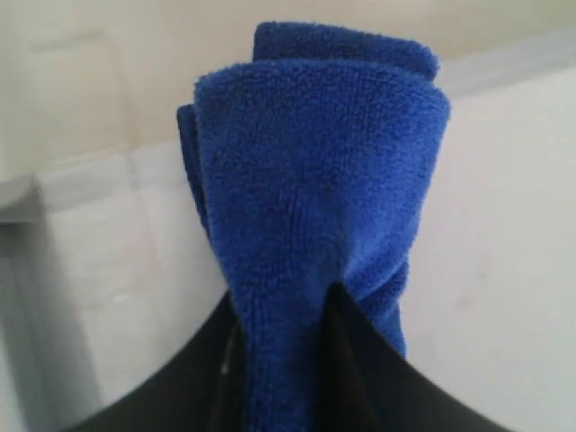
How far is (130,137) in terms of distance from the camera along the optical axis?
155mm

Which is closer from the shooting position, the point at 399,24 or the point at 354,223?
the point at 354,223

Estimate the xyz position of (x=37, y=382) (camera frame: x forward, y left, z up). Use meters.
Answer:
(0.139, 0.077, -0.058)

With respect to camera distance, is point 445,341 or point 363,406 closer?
point 363,406

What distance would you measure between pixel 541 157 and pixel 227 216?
11.9 centimetres

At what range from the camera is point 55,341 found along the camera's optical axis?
0.462 ft

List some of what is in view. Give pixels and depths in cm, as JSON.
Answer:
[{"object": "whiteboard", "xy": [504, 225], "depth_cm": 15.4}, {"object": "blue cloth", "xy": [315, 180], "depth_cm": 9.9}]

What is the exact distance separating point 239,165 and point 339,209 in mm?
25

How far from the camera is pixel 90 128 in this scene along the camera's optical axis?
6.12 inches

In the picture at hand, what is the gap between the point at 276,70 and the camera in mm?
100

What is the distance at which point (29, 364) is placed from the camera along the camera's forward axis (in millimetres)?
139

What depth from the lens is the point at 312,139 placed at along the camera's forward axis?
10.1 cm

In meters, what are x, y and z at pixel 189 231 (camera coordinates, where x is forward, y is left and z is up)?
(0.151, 0.033, -0.012)

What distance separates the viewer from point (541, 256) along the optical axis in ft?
0.496

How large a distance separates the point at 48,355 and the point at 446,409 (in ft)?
0.414

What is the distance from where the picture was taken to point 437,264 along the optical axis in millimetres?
153

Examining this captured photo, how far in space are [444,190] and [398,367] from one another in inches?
3.84

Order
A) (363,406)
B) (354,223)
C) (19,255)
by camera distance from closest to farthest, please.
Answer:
(363,406), (354,223), (19,255)
